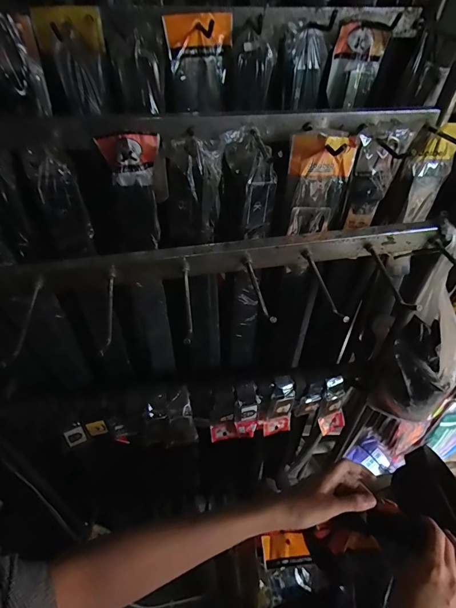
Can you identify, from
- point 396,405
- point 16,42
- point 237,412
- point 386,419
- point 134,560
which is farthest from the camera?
point 386,419

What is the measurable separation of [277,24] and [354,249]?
0.29 m

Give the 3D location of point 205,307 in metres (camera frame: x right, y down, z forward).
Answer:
(-0.034, 0.006, 0.518)

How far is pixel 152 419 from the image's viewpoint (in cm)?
54.5

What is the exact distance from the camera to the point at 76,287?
0.36 m

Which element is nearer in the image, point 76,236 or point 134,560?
point 134,560

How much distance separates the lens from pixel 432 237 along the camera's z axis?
14.92 inches

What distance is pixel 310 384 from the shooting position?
575 mm

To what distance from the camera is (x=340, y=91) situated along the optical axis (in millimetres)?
462

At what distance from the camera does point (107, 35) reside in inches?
14.74

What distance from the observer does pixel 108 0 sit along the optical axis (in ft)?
1.30

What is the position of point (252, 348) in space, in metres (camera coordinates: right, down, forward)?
(0.041, 0.076, 0.579)

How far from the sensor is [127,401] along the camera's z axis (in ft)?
1.84

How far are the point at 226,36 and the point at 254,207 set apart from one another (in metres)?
0.21

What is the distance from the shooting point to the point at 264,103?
44.7cm

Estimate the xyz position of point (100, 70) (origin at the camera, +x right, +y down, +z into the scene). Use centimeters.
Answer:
(-14.6, -26.7, 38.9)

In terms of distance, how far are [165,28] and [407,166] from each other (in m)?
0.33

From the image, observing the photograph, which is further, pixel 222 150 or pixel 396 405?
pixel 396 405

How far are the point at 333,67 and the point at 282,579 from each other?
0.70 metres

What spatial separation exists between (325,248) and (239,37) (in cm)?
27.5

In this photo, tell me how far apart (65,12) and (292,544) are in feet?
2.40

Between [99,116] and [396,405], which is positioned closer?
[99,116]

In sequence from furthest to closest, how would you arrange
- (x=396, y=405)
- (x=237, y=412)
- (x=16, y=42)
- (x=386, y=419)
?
(x=386, y=419), (x=237, y=412), (x=396, y=405), (x=16, y=42)
